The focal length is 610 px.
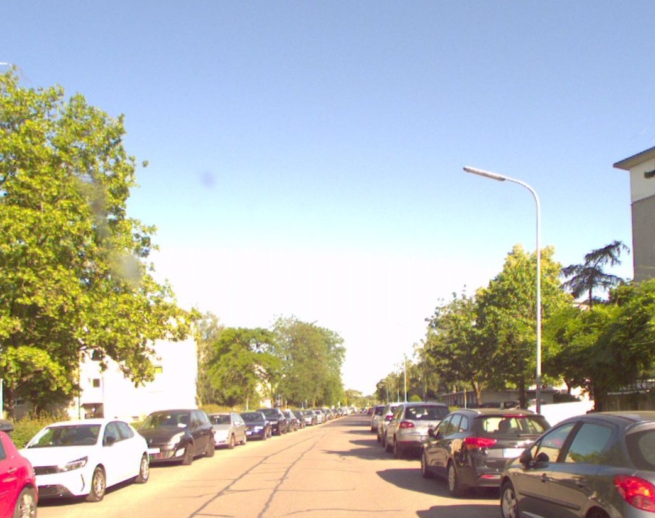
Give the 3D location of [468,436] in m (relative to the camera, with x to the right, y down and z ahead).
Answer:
(2.29, 2.86, 9.70)

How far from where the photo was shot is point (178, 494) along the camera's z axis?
1064 cm

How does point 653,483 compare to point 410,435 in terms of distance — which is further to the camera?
point 410,435

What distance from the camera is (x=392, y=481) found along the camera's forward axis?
12.1m

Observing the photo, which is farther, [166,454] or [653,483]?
[166,454]

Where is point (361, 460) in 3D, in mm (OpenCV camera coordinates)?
(955, 5677, 16781)

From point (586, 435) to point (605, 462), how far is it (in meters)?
0.51

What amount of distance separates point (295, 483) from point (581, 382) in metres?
14.1

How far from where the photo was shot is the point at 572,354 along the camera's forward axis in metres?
20.7

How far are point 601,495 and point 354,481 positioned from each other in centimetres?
785

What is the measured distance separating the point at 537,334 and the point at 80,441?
18283 mm

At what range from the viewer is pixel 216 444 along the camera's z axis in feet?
64.3

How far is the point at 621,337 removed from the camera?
17.0m

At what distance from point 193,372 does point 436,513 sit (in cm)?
6217

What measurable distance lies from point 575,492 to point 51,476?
8210 millimetres

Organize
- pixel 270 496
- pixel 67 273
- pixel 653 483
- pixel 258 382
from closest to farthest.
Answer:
pixel 653 483 < pixel 270 496 < pixel 67 273 < pixel 258 382

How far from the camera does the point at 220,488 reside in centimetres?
1136

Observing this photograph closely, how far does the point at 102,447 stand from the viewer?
34.7ft

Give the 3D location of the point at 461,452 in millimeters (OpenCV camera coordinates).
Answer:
(2134, 3058, 9475)

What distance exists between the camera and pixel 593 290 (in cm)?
4416

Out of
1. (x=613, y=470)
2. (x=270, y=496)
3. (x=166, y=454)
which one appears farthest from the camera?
(x=166, y=454)

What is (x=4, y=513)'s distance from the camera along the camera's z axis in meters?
6.84

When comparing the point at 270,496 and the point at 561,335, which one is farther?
the point at 561,335
